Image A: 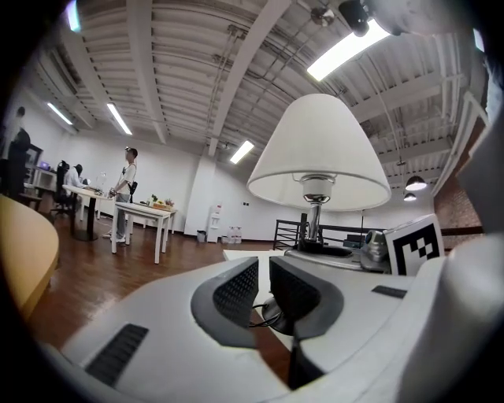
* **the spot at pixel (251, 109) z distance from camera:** 1.94 m
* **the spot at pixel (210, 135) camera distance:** 2.46 m
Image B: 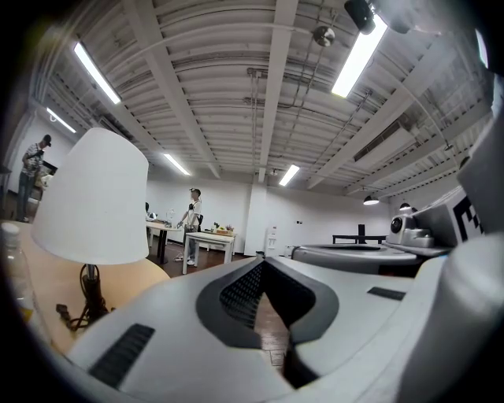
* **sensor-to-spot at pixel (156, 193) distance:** 3.55 m
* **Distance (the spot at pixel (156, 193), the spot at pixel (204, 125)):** 3.38 m
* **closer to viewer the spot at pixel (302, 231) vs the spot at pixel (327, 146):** the spot at pixel (327, 146)
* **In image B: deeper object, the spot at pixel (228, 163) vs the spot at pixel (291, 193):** the spot at pixel (291, 193)
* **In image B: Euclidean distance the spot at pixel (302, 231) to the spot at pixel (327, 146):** 2.69 m
